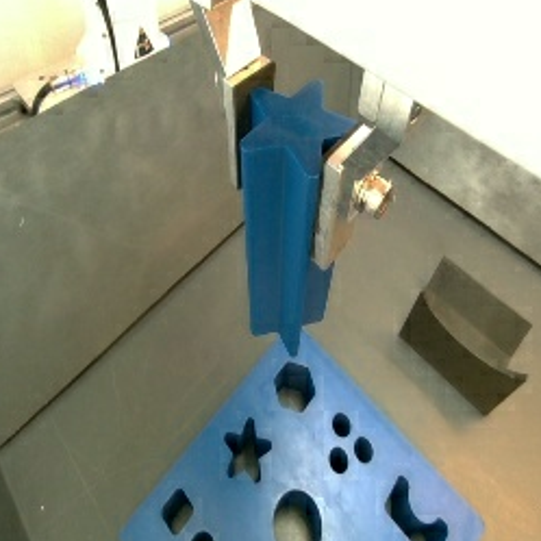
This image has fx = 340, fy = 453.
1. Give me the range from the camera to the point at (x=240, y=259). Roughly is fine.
Roughly 498 mm
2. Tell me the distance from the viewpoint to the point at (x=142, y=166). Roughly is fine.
Roughly 432 mm
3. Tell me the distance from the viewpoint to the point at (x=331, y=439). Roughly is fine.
Roughly 333 mm
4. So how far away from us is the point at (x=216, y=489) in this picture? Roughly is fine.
Roughly 305 mm
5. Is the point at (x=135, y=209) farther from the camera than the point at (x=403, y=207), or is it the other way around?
The point at (x=403, y=207)
